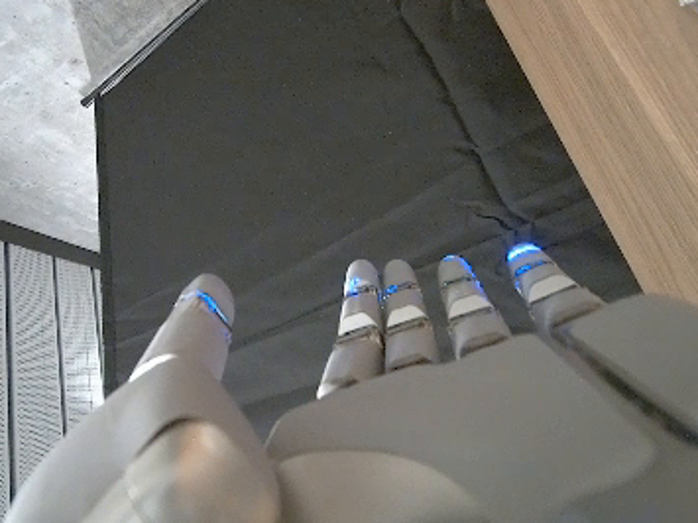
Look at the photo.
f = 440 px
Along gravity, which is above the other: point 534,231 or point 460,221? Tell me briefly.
It's point 460,221.
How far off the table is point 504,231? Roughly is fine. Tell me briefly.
It's 7 centimetres up.
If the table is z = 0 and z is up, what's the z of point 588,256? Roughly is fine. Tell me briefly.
Its height is 0 centimetres.
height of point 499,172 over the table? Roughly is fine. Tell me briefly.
Its height is 5 centimetres.
